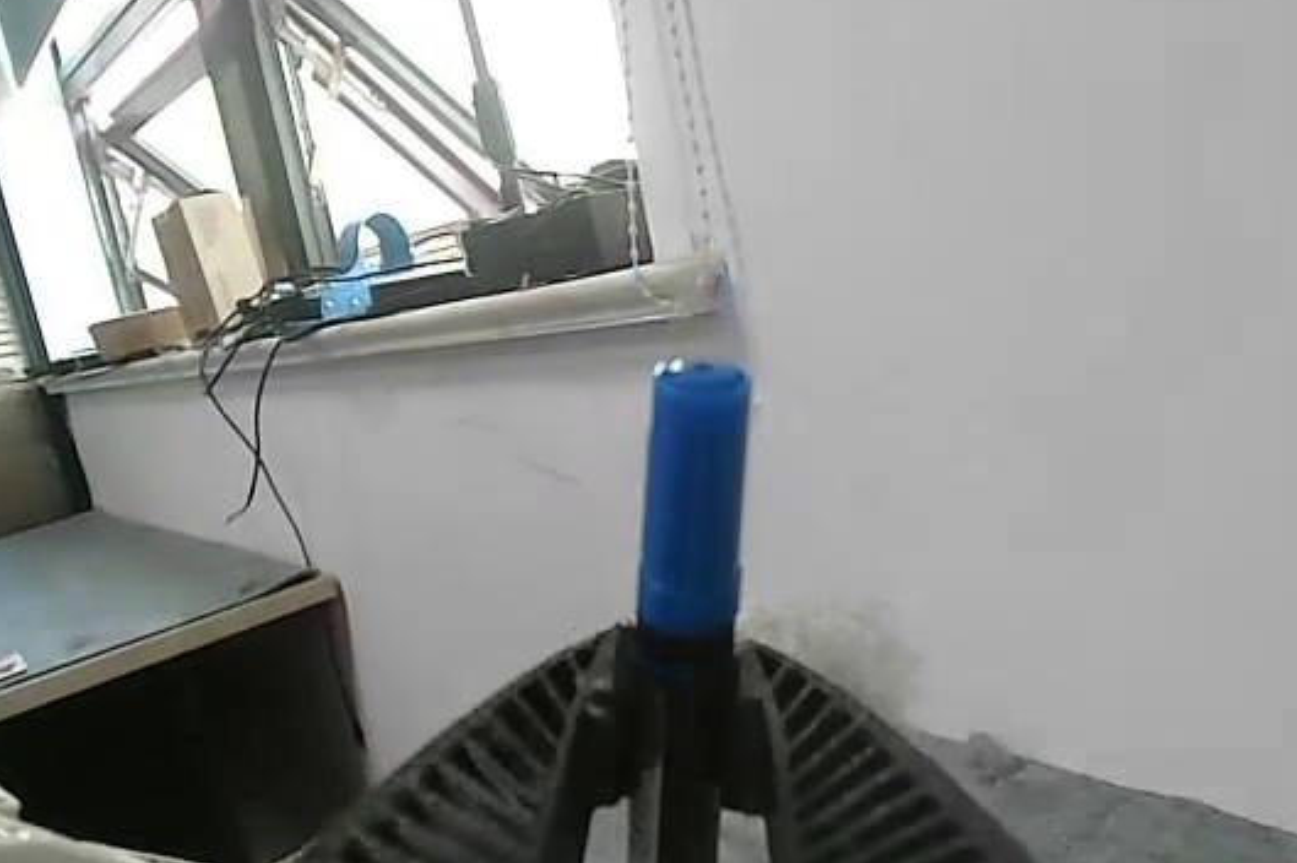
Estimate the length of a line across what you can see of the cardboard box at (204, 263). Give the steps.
Actual size ≈ 12.7 cm
Edge pixels: (168, 274), (257, 248)
Apparent size = √((257 - 168)² + (274 - 248)²) = 93 px
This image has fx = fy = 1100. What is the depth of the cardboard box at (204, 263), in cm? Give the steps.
Depth = focal length · actual size / apparent size = 1100 · 12.7 / 93 = 150.2 cm
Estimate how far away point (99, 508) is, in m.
2.193
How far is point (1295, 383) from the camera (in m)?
0.440
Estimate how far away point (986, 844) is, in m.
0.091
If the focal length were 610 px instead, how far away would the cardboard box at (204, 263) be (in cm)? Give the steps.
Depth = focal length · actual size / apparent size = 610 · 12.7 / 93 = 83.3 cm
